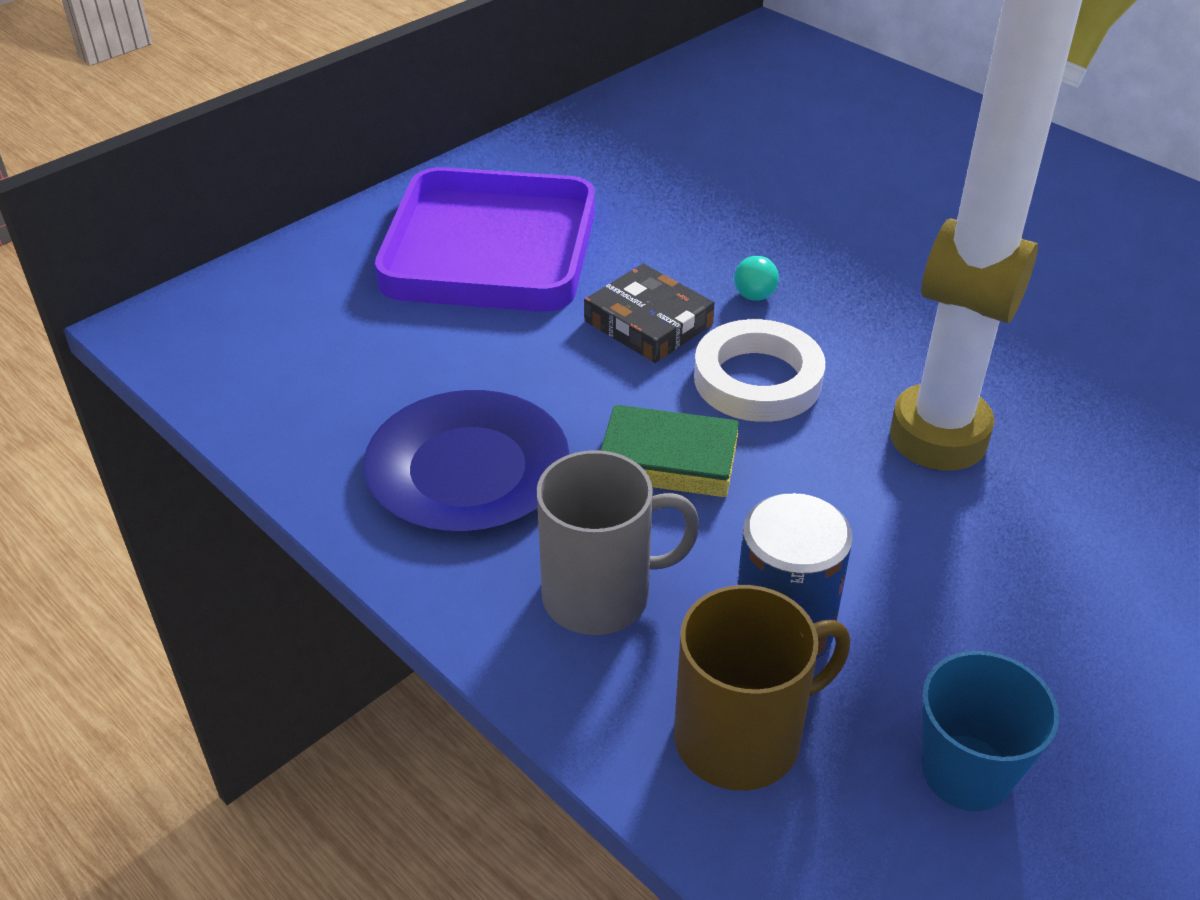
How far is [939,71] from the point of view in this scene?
5.175 feet

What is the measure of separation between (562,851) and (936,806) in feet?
3.178

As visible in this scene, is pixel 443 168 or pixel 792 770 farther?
pixel 443 168

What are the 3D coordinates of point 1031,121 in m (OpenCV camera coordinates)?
(0.289, -0.220, 0.857)

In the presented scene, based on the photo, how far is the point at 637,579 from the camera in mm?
921

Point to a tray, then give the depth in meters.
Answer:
(488,239), 1.315 meters

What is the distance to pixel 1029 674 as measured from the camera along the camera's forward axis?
82.2 centimetres

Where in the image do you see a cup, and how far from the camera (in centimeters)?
(984, 722), 86.1 centimeters

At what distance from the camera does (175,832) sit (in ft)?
5.700

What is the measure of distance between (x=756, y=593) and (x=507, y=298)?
495 mm

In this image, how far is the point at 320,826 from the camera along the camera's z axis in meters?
1.744

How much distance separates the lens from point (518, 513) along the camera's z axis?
1.013 meters

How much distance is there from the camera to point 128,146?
116.5 cm

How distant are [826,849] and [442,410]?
1.634 ft

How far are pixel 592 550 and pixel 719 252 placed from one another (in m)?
0.519

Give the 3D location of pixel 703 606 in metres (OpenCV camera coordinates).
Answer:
(0.067, 0.102, 0.831)

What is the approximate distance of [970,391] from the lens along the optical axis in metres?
1.029

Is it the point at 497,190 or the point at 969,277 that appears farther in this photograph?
the point at 497,190
